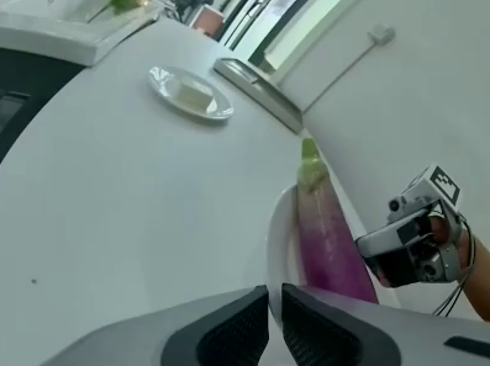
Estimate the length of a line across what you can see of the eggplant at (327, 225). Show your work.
Real span ≈ 3.7 cm
Edge pixels: (299, 237), (344, 219)
Apparent span = √((344 - 299)² + (237 - 219)²) = 48 px
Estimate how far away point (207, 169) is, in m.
0.21
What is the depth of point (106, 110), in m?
0.16
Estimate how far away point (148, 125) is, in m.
0.19
